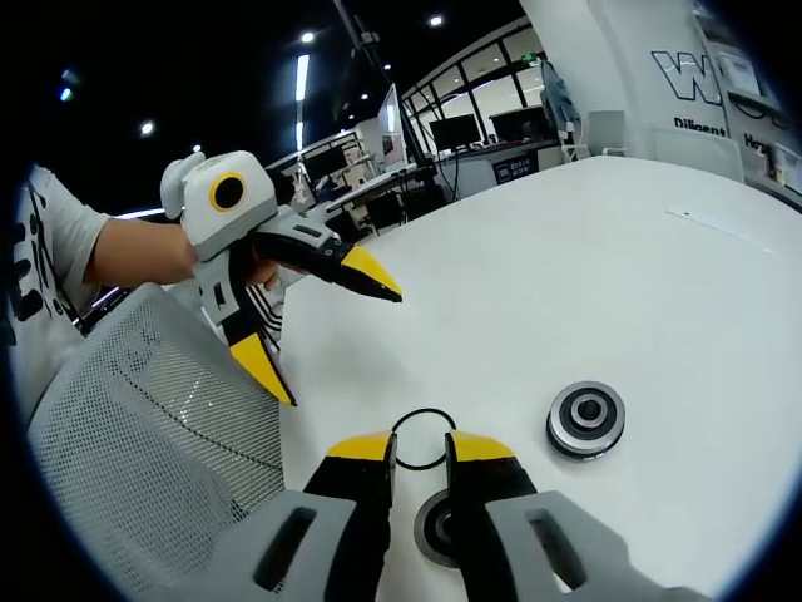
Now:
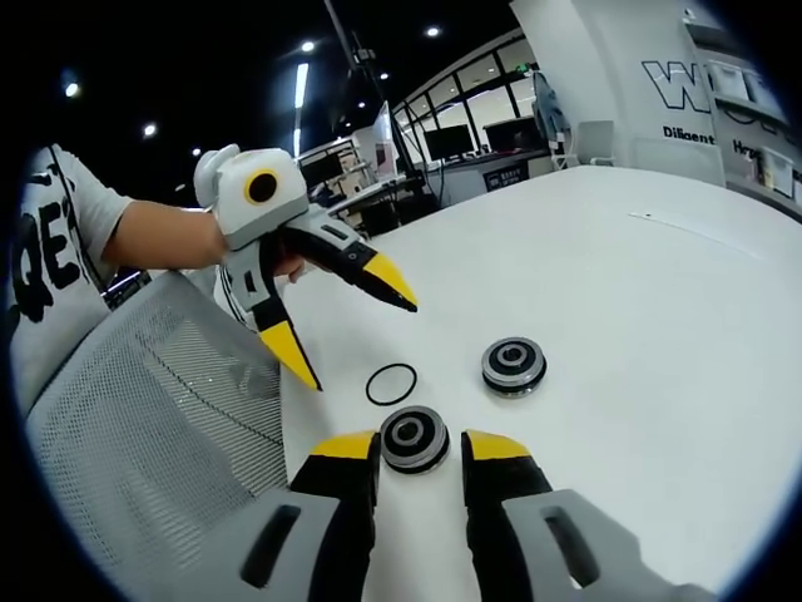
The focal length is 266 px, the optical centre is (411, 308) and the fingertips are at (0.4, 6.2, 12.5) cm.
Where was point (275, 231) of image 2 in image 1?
[245, 237]
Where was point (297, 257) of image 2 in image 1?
[271, 263]
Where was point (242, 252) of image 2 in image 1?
[212, 263]
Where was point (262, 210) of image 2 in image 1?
[230, 216]
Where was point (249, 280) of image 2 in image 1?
[219, 292]
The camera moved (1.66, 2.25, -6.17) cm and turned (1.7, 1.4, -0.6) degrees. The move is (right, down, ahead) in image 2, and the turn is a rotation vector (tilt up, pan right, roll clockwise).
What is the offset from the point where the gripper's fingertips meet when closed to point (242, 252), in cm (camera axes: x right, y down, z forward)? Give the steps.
Same point in image 1: (212, 263)
Lens distortion: too large to triangulate
Depth by eye ~ 17.3 cm
Right of the camera ~ -13.1 cm
Down from the camera ~ -4.3 cm
Offset = (right, down, depth) - fingertips = (-13.1, -4.3, 17.3) - (0.4, 6.2, 12.5) = (-13.5, -10.5, 4.8) cm
Would closing now pinch that exact spot? no
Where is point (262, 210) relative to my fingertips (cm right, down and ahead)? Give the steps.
Same point in image 1: (230, 216)
Lens distortion: too large to triangulate
Depth by eye ~ 16.6 cm
Right of the camera ~ -11.1 cm
Down from the camera ~ -7.3 cm
Offset = (right, down, depth) - fingertips = (-11.1, -7.3, 16.6) - (0.4, 6.2, 12.5) = (-11.5, -13.5, 4.1) cm
Would closing now pinch that exact spot? no
